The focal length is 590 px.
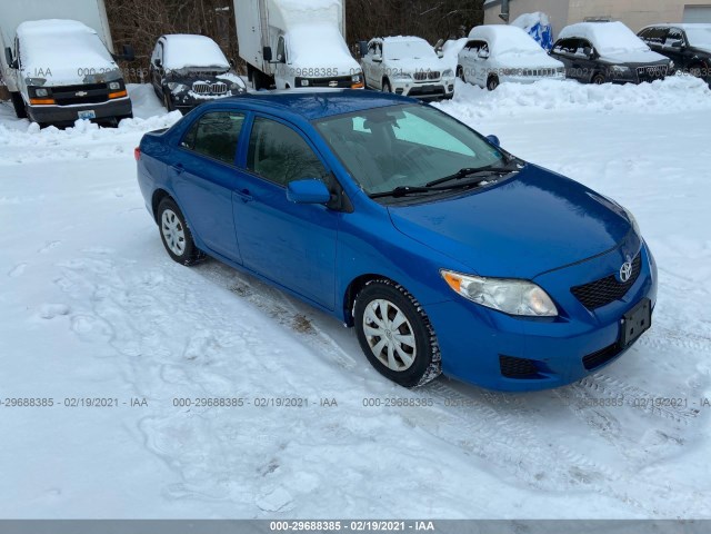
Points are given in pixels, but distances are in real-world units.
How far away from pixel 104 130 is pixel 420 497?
32.3 ft

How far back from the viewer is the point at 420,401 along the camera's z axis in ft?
11.2

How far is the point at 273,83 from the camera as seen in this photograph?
16.4 metres

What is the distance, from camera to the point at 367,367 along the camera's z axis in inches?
147

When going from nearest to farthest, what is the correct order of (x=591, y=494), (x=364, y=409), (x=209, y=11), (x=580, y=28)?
(x=591, y=494)
(x=364, y=409)
(x=580, y=28)
(x=209, y=11)

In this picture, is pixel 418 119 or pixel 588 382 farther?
pixel 418 119

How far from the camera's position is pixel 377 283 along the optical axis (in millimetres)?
3434

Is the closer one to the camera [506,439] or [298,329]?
[506,439]

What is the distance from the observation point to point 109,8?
2200 centimetres

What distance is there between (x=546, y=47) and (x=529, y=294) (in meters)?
21.7

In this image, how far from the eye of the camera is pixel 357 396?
11.3ft

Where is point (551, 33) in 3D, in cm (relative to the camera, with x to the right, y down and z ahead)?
(760, -903, 2281)

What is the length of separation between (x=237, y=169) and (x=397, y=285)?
5.76 feet

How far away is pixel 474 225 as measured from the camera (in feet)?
10.8

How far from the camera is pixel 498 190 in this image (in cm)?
372

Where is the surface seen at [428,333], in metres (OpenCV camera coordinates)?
(0.40, 0.36, 3.22)

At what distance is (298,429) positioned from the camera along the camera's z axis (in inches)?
125

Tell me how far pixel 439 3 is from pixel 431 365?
30722mm

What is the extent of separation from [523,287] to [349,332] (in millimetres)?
1550

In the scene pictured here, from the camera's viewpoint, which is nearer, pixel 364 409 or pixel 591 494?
pixel 591 494

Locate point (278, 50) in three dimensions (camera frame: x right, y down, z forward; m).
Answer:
(-1.88, -5.27, 14.35)

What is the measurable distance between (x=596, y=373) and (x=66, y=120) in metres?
11.0

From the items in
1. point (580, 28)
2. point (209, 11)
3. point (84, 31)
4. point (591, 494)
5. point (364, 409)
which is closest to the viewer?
point (591, 494)
